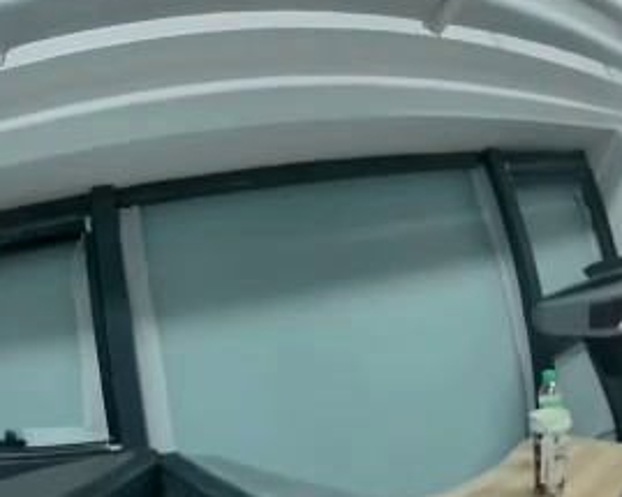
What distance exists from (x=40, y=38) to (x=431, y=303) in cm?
152.8

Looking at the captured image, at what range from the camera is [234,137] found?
0.997m

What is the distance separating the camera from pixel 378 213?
1.445m

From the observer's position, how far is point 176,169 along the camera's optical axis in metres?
1.075

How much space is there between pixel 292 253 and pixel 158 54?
2.552ft

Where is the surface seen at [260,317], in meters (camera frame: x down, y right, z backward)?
(0.234, -0.163, -1.170)

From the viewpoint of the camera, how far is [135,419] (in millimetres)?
849

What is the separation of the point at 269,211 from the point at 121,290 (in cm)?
59.9

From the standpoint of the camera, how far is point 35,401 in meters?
0.815

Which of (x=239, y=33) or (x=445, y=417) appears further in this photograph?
(x=445, y=417)

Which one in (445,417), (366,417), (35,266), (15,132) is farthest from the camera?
(445,417)

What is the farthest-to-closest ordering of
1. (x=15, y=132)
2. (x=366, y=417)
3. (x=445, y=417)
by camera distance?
(x=445, y=417) → (x=366, y=417) → (x=15, y=132)

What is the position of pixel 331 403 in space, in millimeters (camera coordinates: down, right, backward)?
(526, 95, -1188)

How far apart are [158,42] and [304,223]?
2.537 feet

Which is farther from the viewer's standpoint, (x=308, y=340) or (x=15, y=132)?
(x=308, y=340)

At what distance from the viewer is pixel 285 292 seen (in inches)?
48.22

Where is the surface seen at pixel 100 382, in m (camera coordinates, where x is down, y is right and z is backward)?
(0.413, -0.607, -0.866)

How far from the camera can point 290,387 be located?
1.148 m

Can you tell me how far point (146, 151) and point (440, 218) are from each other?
119.8cm

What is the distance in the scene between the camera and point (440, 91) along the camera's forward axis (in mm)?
1294

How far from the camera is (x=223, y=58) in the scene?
3.123ft

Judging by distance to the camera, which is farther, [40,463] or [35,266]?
[35,266]

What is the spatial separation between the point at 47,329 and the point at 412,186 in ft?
4.981
